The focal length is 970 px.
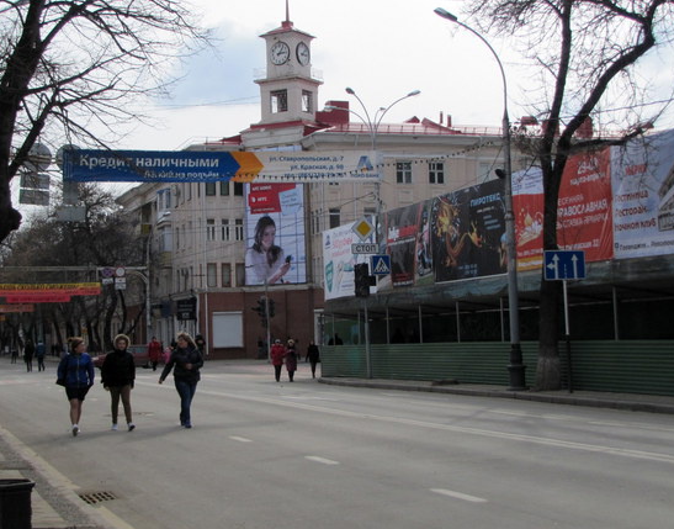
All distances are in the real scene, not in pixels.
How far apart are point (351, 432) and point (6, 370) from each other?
5339 centimetres

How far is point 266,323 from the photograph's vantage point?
60.5 m

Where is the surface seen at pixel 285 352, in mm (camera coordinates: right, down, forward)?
(-2179, 3678, 40733)

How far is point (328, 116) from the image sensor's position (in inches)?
2831

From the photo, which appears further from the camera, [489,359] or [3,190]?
[489,359]

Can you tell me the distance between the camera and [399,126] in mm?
66223

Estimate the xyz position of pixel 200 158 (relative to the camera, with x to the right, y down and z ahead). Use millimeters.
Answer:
(-3146, -2437, 22126)

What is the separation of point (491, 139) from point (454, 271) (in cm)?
524

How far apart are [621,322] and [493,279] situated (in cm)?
414

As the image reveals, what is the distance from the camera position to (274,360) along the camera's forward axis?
126 feet

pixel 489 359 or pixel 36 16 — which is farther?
pixel 489 359

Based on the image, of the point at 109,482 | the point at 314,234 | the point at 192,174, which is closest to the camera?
the point at 109,482

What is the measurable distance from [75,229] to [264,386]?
41387 mm

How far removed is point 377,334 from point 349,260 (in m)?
3.41

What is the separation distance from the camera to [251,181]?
24080 mm

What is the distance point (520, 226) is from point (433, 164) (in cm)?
3833

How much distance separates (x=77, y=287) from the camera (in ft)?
215

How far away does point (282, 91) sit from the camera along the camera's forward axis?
70898 millimetres

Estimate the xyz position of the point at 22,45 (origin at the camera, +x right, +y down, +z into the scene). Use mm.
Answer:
(-4124, -2878, 12572)

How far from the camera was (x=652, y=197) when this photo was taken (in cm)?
2304

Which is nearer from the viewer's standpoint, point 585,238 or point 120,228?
point 585,238

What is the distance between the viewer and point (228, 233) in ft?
239

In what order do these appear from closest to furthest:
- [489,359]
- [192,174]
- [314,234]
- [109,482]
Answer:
[109,482]
[192,174]
[489,359]
[314,234]
